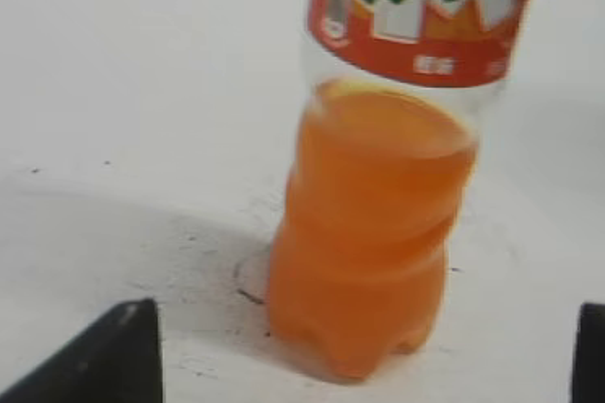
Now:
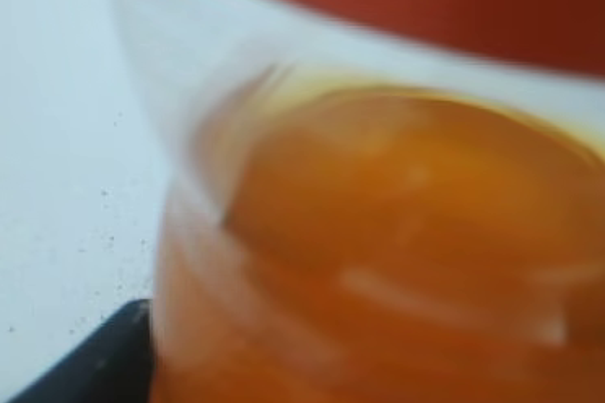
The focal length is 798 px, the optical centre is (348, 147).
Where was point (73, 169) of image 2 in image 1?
[236, 123]
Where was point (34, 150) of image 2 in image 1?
[217, 110]
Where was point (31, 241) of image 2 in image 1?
[215, 153]
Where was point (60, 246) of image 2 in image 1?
[229, 157]
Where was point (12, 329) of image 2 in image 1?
[207, 187]
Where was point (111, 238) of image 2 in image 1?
[254, 158]
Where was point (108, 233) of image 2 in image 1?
[252, 155]
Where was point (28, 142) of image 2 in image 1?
[214, 106]
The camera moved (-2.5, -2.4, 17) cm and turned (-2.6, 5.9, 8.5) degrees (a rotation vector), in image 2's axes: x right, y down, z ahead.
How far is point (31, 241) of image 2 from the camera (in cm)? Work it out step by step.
Match in image 1: (215, 153)
Lens distortion: small
Without the rotation = (215, 153) rotated by (2.6, -5.9, -8.5) degrees = (129, 143)
Disparity in x = 129 - 31 = 98 px
Pixels from centre = 129 - 348 = -219 px
Depth = (focal length * move right - pixels from centre * move ahead) / disparity = (798 * (-2.5) - (-219) * 17) / 98 = (-1995 - (-3723)) / 98 = 1728 / 98 = 17.6 cm
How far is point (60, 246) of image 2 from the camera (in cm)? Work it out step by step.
Match in image 1: (229, 157)
Lens distortion: small
Without the rotation = (229, 157) rotated by (2.6, -5.9, -8.5) degrees = (144, 145)
Disparity in y = 145 - 246 = -101 px
Pixels from centre = 145 - 147 = -2 px
Depth = (focal length * move down - pixels from centre * move ahead) / disparity = (798 * (-2.4) - (-2) * 17) / (-101) = (-1915.2 - (-34)) / (-101) = -1881.2 / (-101) = 18.6 cm
